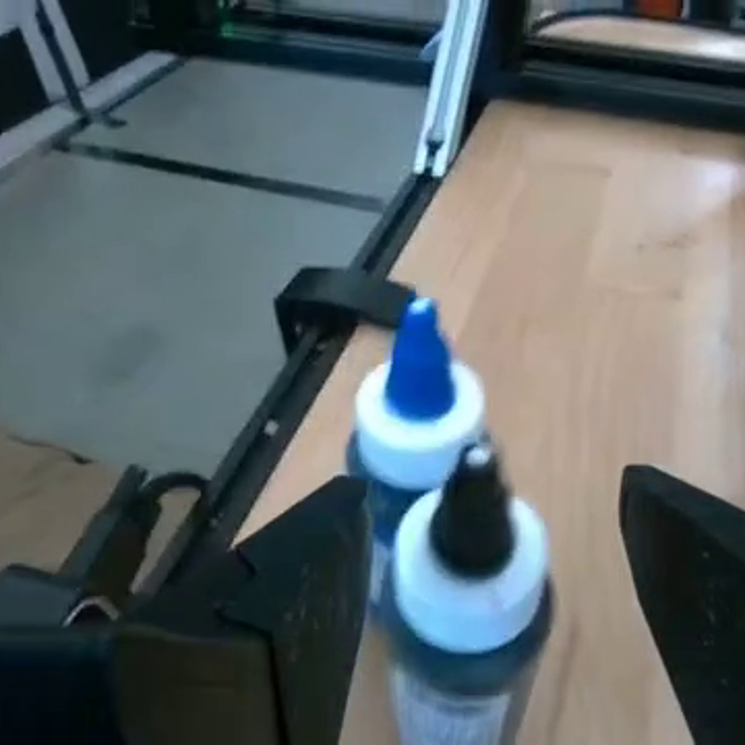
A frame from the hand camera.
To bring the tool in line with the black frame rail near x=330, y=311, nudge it left.
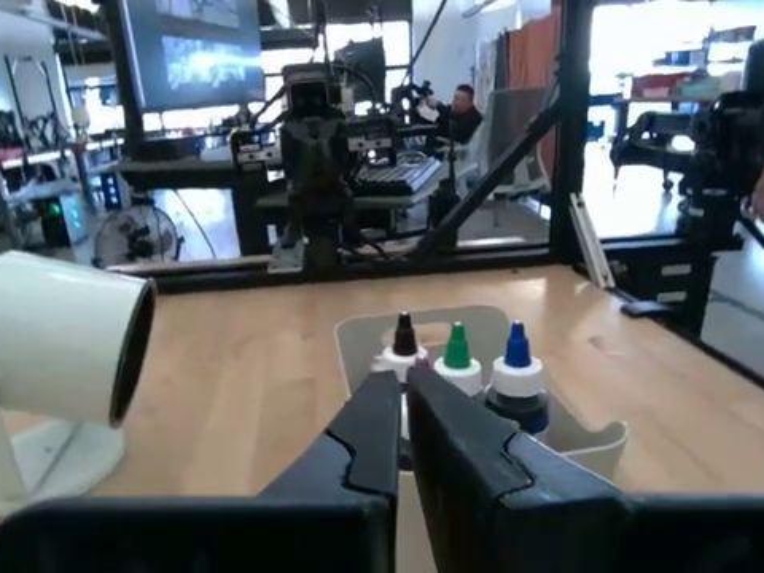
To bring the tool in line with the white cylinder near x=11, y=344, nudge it left.
